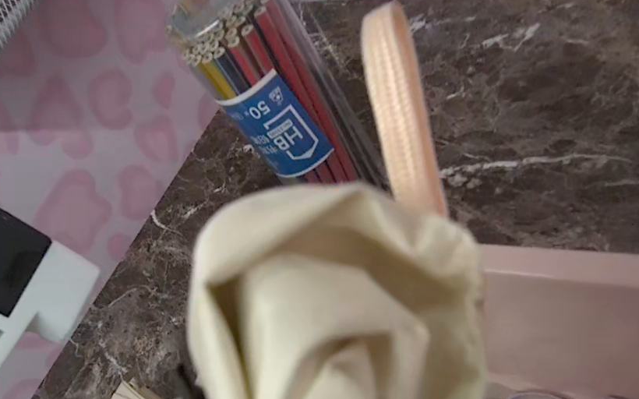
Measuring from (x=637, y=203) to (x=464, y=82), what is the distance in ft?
0.58

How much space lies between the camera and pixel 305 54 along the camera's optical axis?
32.4 cm

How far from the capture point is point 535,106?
42.1 cm

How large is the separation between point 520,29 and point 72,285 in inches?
16.53

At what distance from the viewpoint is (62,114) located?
1.851 ft

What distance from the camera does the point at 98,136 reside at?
595 mm

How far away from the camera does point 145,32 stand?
2.027 feet

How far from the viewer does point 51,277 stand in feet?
0.56

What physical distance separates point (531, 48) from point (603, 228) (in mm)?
172

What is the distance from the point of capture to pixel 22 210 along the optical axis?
0.55 meters

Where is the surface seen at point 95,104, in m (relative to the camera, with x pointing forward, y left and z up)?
(0.588, 0.249, 0.094)

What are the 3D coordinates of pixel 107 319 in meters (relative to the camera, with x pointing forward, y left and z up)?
(0.535, 0.228, -0.122)

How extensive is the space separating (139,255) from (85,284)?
1.360 ft

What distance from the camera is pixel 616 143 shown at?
371 millimetres

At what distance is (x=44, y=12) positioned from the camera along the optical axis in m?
0.54

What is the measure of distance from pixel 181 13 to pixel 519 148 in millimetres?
250

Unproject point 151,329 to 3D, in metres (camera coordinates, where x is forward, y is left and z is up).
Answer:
(0.494, 0.167, -0.121)
